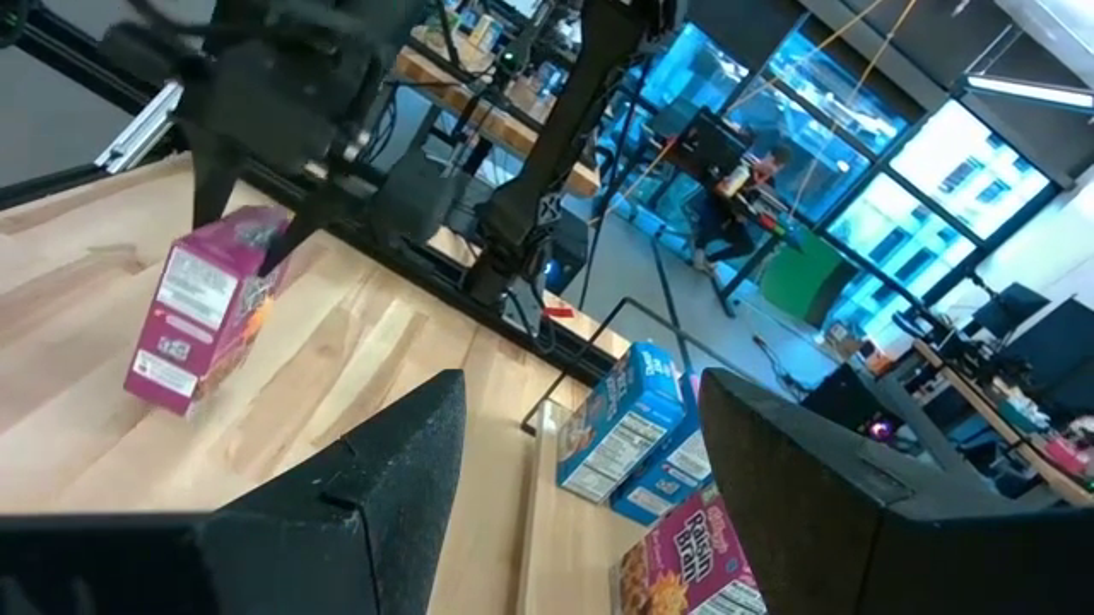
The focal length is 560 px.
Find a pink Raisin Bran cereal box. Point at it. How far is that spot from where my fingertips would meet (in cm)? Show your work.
Where the fingertips would meet: pixel (597, 397), depth ≈ 10.9 cm
Pink Raisin Bran cereal box: pixel (211, 301), depth ≈ 31.2 cm
Forward = object depth - fingertip depth = 31.2 - 10.9 = 20.3 cm
Right of the fingertips ≈ -19.8 cm
Down from the fingertips ≈ -1.9 cm
Distance = √(forward² + right² + down²) = √(20.3² + (-19.8)² + (-1.9)²) = 28.4 cm
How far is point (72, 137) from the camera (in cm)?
52.2
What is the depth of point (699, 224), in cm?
421.1
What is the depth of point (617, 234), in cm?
434.7
